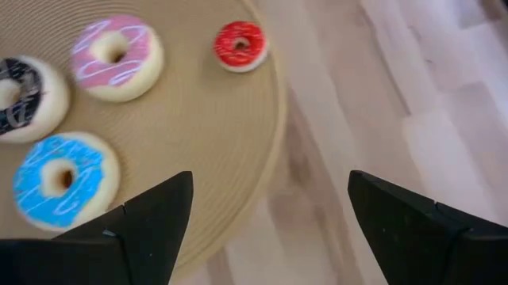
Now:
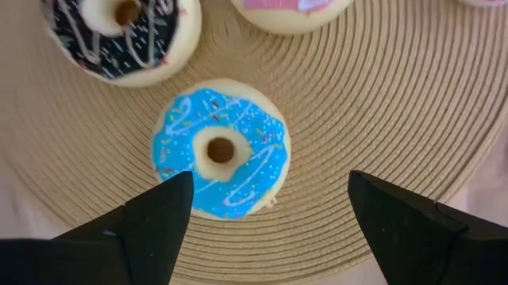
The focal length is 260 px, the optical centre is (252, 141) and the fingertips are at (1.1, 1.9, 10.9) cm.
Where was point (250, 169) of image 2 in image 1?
[75, 185]
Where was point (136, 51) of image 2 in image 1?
[15, 116]
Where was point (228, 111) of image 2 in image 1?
[63, 147]
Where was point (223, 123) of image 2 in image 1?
[60, 156]
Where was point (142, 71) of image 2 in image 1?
[15, 129]
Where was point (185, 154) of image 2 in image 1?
[34, 180]
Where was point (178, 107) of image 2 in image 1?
[33, 149]
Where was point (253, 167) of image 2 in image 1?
[77, 184]
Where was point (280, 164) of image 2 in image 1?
[98, 180]
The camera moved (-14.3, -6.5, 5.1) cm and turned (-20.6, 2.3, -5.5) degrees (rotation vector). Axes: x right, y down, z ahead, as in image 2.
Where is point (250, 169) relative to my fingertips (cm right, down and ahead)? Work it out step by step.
Same point in image 1: (75, 185)
Lens distortion: small
Without the rotation = (75, 185) rotated by (20.6, -2.3, 5.5) degrees = (57, 72)
Parallax in x = 57 - 250 = -193 px
Pixels from centre = 57 - 252 = -195 px
Depth = (focal length * move right - pixels from centre * move ahead) / parallax = (260 * (-14.3) - (-195) * 5.1) / (-193) = (-3718 - (-994.5)) / (-193) = -2723.5 / (-193) = 14.1 cm
Right of the camera = (x - centre x) * depth / focal length = (250 - 252) * 14.1 / 260 = -0.1 cm
Down from the camera = (y - centre y) * depth / focal length = (169 - 141) * 14.1 / 260 = 1.5 cm
From the fingertips = (right, down, depth) - fingertips = (-0.1, 1.5, 14.1) - (1.1, 1.9, 10.9) = (-1.2, -0.4, 3.2) cm
If I closed now, would that point be between the fingertips? no
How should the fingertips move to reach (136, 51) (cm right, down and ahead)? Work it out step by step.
Same point in image 1: (15, 116)
Lens distortion: small
Without the rotation = (15, 116) rotated by (20.6, -2.3, 5.5) degrees = (-29, -18)
Parallax in x = -29 - 136 = -165 px
Pixels from centre = -29 - 252 = -281 px
Depth = (focal length * move right - pixels from centre * move ahead) / parallax = (260 * (-14.3) - (-281) * 5.1) / (-165) = (-3718 - (-1433.1)) / (-165) = -2284.9 / (-165) = 13.8 cm
Right of the camera = (x - centre x) * depth / focal length = (136 - 252) * 13.8 / 260 = -6.2 cm
Down from the camera = (y - centre y) * depth / focal length = (51 - 141) * 13.8 / 260 = -4.8 cm
From the fingertips = (right, down, depth) - fingertips = (-6.2, -4.8, 13.8) - (1.1, 1.9, 10.9) = (-7.3, -6.7, 2.9) cm
If I closed now, would that point be between the fingertips? no
